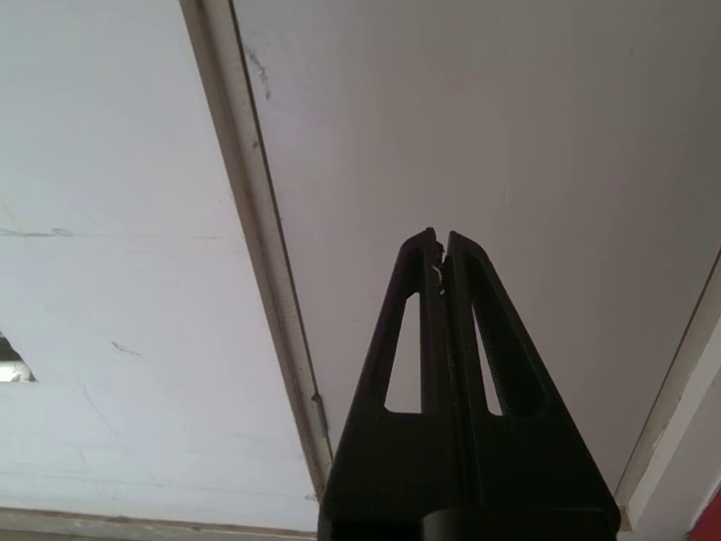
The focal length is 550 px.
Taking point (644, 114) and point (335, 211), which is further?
point (335, 211)

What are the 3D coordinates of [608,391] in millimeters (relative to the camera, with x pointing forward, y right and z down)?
(773, 362, 176)

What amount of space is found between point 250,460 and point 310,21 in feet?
2.432

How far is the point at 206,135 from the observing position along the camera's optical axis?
0.558 m

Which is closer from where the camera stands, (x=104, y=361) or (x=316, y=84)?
(x=316, y=84)

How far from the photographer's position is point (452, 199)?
1.977ft

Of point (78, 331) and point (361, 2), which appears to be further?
point (78, 331)

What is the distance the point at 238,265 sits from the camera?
0.666 m

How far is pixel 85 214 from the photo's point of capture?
2.123 ft

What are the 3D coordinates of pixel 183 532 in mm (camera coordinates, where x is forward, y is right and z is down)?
(1177, -375, 557)

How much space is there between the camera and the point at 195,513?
1.135m

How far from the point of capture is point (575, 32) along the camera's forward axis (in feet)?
1.558

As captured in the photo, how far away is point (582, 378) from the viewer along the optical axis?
2.499 ft

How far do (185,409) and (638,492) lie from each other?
2.541 ft

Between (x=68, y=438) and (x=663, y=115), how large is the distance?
105.2 centimetres

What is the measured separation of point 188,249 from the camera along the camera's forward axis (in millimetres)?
661

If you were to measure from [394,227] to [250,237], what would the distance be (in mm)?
170

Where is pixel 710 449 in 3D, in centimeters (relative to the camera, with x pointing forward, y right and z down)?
(76.6, 51.4, 26.3)

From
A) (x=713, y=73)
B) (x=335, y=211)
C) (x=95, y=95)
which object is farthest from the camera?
(x=335, y=211)

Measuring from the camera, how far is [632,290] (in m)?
0.648

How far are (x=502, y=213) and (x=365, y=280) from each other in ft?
0.640

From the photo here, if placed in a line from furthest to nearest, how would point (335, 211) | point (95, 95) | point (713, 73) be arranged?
point (335, 211)
point (95, 95)
point (713, 73)

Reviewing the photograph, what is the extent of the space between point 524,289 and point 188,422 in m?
0.589
